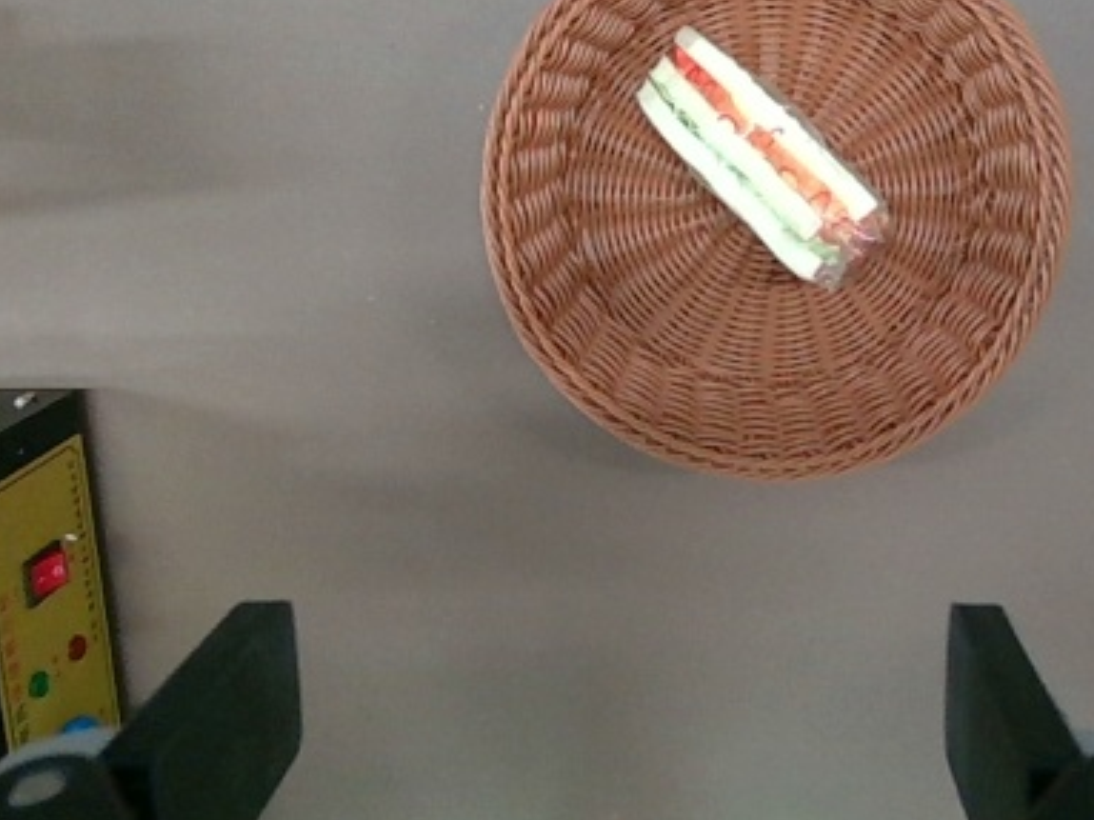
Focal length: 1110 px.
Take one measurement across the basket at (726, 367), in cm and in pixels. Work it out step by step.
Actual span: about 29.0 cm
Opposite edges: (484, 188), (1069, 188)
Apparent span = 1069 - 484 = 585 px
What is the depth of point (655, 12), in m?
0.570
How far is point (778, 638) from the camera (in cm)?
66.0
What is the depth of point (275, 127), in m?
0.602
